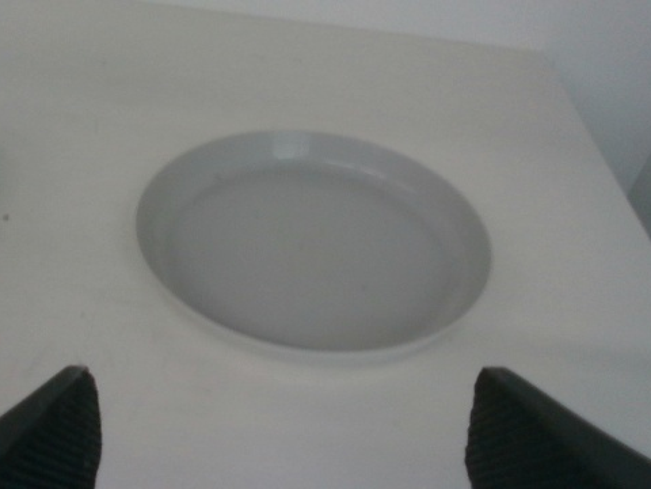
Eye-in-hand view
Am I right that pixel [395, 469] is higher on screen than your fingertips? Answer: No.
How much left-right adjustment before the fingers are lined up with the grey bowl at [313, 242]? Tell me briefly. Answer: That's 25 millimeters to the right.
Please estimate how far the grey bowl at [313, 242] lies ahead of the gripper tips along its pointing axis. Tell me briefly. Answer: 212 millimeters forward.
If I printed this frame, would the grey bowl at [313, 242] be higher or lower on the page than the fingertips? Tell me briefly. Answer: In the frame, the grey bowl at [313, 242] appears higher than the fingertips.
